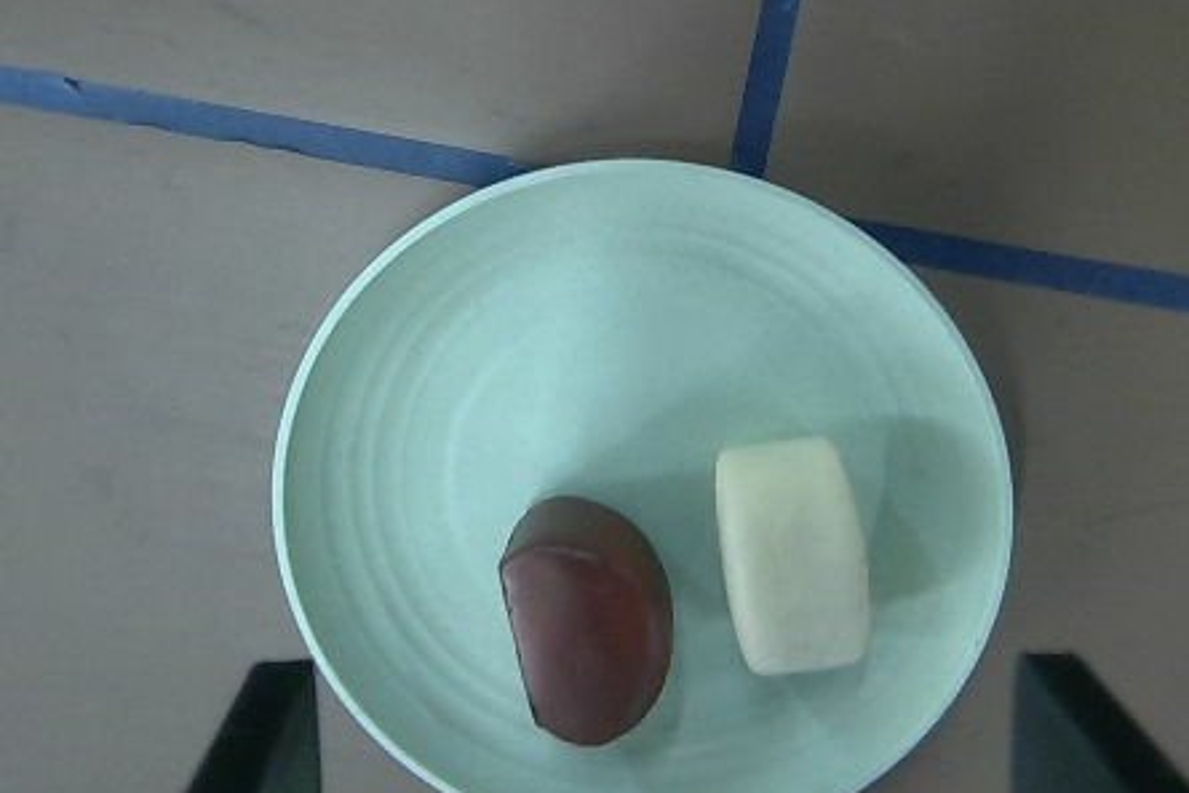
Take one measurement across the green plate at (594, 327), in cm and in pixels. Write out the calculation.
Actual size: about 19.8 cm
Edges: (273, 504), (1008, 504)
Apparent size = 1008 - 273 = 735 px
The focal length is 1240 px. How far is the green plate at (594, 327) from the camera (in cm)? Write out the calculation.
Depth = focal length * actual size / apparent size = 1240 * 19.8 / 735 = 33.4 cm
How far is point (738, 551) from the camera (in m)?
0.320
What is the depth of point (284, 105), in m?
0.345
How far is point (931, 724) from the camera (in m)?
0.337
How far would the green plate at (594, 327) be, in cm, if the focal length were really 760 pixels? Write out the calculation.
Depth = focal length * actual size / apparent size = 760 * 19.8 / 735 = 20.5 cm
